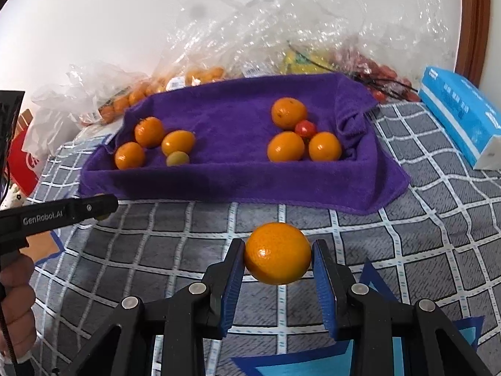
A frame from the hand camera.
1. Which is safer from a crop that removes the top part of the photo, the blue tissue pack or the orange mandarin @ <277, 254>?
The orange mandarin.
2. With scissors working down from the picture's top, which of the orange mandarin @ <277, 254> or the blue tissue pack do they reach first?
The blue tissue pack.
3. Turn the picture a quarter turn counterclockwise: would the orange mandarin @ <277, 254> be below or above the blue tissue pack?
Below.
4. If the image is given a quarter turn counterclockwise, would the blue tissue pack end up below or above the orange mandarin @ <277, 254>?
Above.
